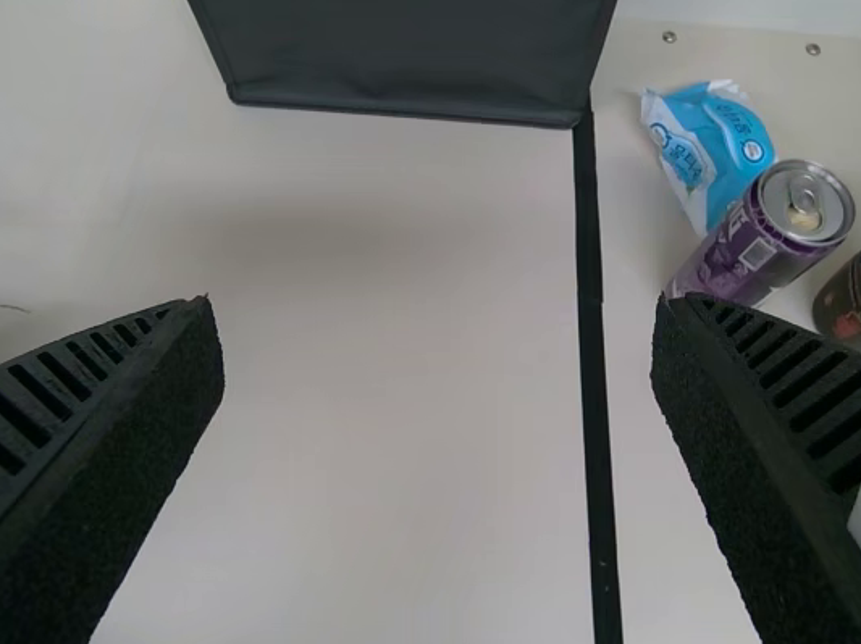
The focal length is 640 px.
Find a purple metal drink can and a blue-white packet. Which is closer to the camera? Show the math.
Purple metal drink can: at (792, 217), depth ≈ 33.8 cm
Blue-white packet: at (713, 142), depth ≈ 46.9 cm
Comparison: 33.8 < 46.9
Answer: purple metal drink can
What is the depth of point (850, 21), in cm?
59.0
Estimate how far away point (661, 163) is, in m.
0.53
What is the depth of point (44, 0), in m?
0.55
